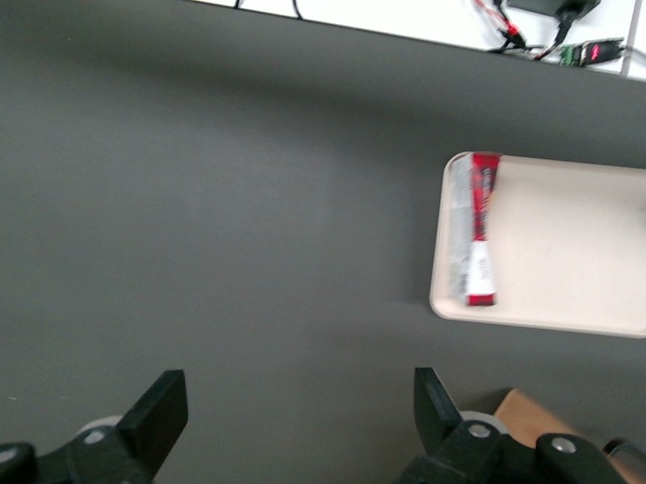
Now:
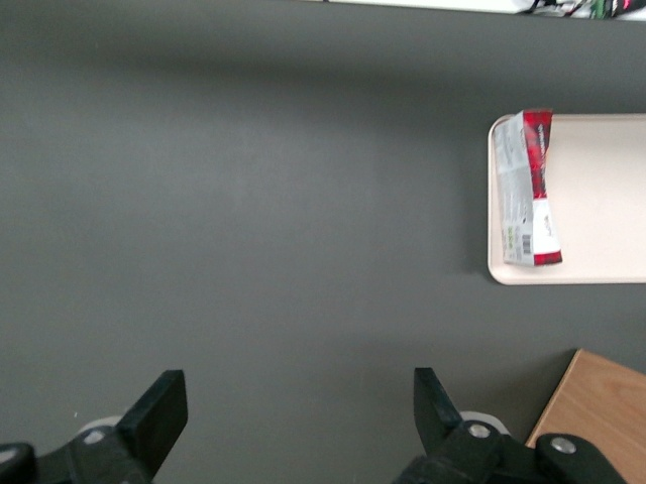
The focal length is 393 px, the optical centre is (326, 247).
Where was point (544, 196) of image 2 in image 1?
[482, 238]
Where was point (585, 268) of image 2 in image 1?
[527, 311]
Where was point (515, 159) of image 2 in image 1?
[463, 198]
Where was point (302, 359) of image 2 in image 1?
[239, 368]
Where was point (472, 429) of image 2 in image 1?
on the gripper
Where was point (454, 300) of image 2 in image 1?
[394, 328]
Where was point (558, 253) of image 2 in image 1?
[490, 296]
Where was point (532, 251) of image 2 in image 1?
[467, 291]
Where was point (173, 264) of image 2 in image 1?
[123, 262]
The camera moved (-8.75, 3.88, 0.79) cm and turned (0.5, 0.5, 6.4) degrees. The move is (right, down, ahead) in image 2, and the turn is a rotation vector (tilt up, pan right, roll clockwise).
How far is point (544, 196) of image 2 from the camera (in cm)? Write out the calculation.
In image 1: (482, 238)
Lens distortion: small
Without the rotation = (482, 238) rotated by (-0.5, -0.5, -6.4) degrees = (476, 224)
Disparity in x = 476 − 544 = -68 px
Pixels from centre = 476 − 326 = 150 px
Depth = (focal length × move right − pixels from centre × move ahead) / disparity = (393 × (-8.75) − 150 × 0.79) / (-68) = (-3438.75 − 118.5) / (-68) = -3557.25 / (-68) = 52.3 cm
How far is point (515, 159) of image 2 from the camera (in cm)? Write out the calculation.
In image 1: (463, 198)
Lens distortion: small
Without the rotation = (463, 198) rotated by (-0.5, -0.5, -6.4) degrees = (453, 187)
Disparity in x = 453 − 515 = -62 px
Pixels from centre = 453 − 326 = 127 px
Depth = (focal length × move right − pixels from centre × move ahead) / disparity = (393 × (-8.75) − 127 × 0.79) / (-62) = (-3438.75 − 100.33) / (-62) = -3539.08 / (-62) = 57.1 cm
